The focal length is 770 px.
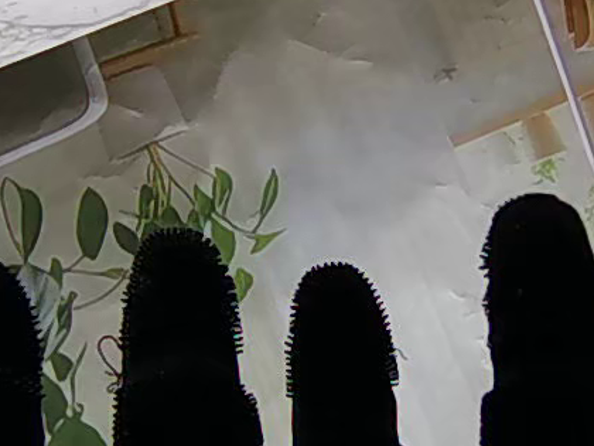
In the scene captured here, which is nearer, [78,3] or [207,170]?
[78,3]

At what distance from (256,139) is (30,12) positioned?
32.2cm

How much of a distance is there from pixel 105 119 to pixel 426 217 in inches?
11.49

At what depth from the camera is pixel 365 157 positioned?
0.68 meters

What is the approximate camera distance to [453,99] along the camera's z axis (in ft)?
2.21

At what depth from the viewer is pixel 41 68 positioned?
692 millimetres

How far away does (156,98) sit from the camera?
0.69 metres

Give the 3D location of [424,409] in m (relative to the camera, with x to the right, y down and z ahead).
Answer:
(0.114, 0.163, 0.676)

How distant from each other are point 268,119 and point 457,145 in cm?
16.8

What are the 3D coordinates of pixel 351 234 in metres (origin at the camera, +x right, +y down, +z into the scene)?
(0.049, 0.009, 0.677)

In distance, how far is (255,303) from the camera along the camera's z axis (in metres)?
0.68

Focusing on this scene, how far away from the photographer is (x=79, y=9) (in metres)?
0.40

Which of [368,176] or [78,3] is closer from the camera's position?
[78,3]

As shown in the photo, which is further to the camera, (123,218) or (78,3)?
(123,218)

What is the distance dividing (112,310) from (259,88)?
0.23m

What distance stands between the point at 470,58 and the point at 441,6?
0.05 meters

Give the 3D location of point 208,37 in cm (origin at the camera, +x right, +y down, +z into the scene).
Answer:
(-7.5, -16.2, 68.2)

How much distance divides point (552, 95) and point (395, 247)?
0.643ft

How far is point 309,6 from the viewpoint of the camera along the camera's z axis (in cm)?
67.7

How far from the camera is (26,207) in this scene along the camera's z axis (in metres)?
0.69

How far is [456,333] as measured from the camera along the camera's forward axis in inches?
26.55
